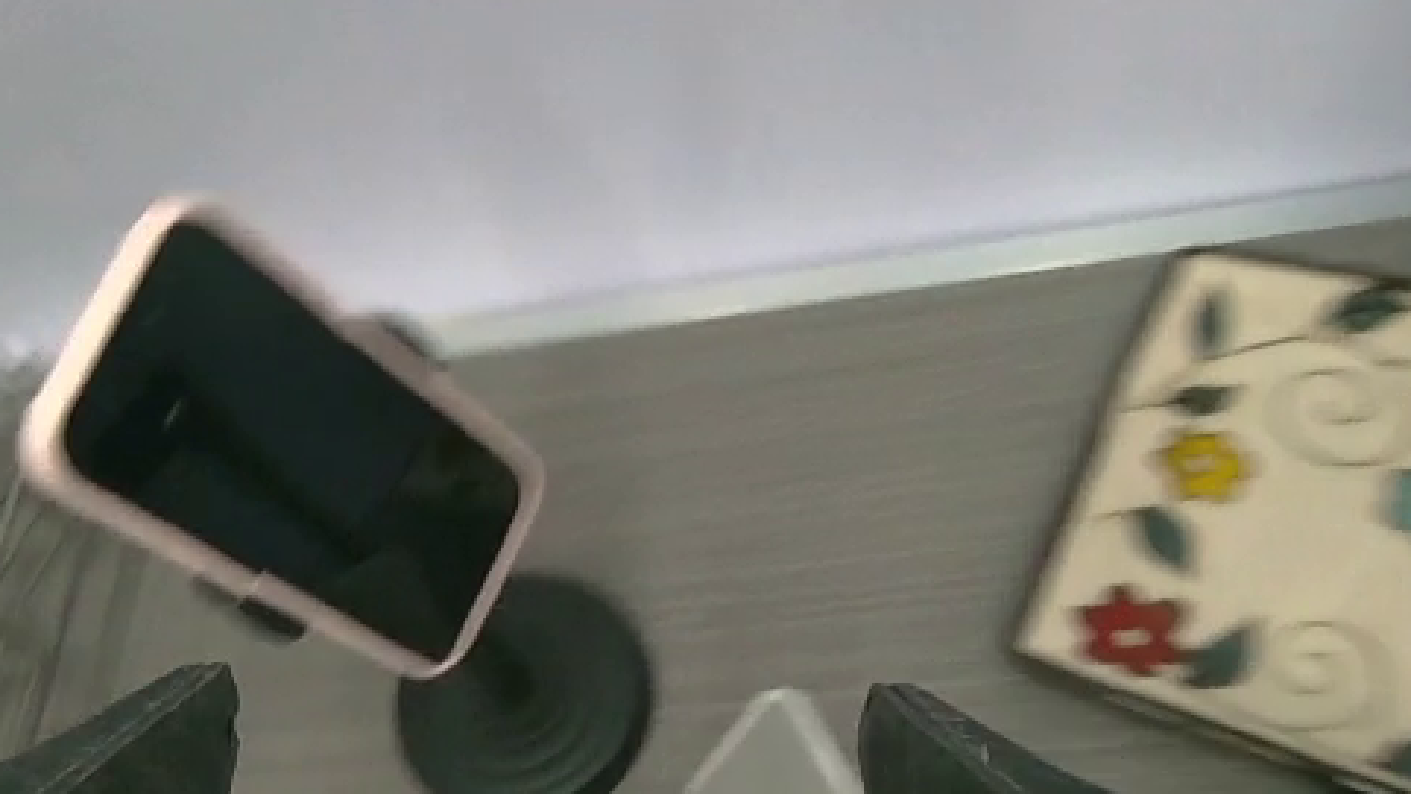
Making a two-panel strip of the pink phone at 270,440 and the pink-cased phone at 48,470 arranged as they are in the photo, which panel goes on the right, the pink phone at 270,440 or the pink-cased phone at 48,470?
The pink phone

Using pixel coordinates with the origin at the top-left corner, does the pink phone at 270,440 have a smaller x value than the pink-cased phone at 48,470?
No

